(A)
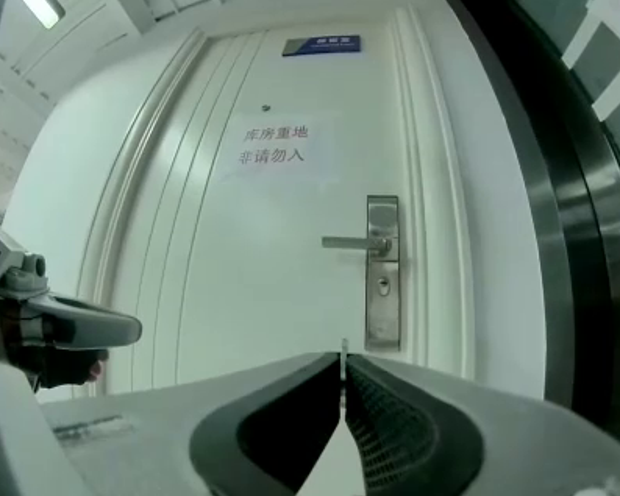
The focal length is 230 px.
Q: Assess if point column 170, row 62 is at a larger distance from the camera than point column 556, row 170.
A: Yes
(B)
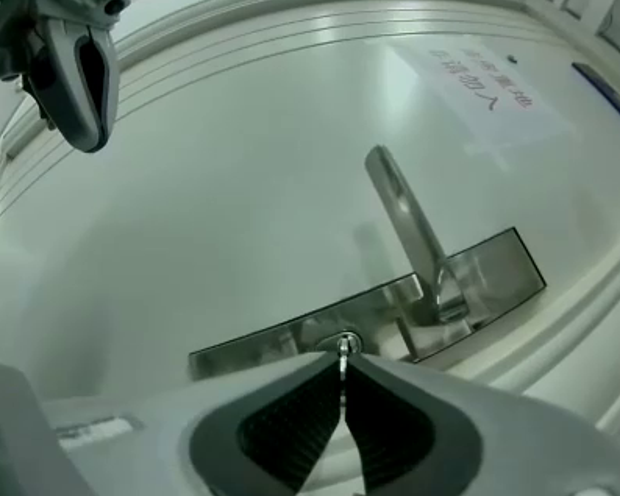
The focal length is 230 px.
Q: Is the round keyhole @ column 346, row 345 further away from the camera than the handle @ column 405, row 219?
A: Yes
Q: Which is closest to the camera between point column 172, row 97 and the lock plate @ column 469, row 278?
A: The lock plate @ column 469, row 278
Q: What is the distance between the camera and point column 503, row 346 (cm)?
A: 14.4 cm
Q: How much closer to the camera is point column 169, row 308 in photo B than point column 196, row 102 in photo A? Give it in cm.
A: 54.0 cm
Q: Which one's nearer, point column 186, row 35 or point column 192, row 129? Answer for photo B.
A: Point column 192, row 129
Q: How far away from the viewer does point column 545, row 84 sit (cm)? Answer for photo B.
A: 25.9 cm
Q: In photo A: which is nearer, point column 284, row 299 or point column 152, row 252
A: Point column 284, row 299
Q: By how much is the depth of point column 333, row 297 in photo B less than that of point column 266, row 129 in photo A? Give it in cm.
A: 44.4 cm
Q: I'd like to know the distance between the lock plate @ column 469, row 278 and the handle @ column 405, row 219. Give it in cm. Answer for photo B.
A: 9.4 cm
